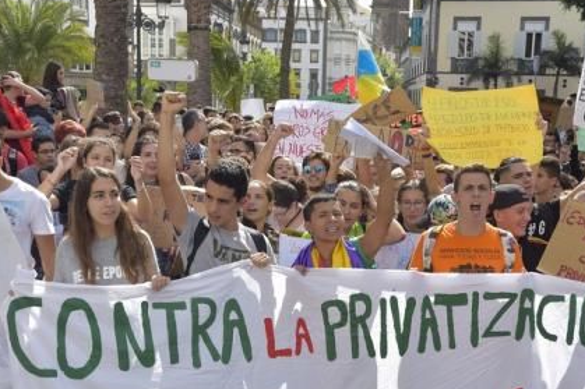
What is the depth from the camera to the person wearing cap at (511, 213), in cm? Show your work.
Edges: (516, 184), (516, 240)
Physical span parallel to the image plane ≈ 30.7 cm
Apparent span = 240 - 184 = 56 px
Focal length ≈ 740 px
Depth = focal length · physical span / apparent span = 740 · 30.7 / 56 = 405.7 cm
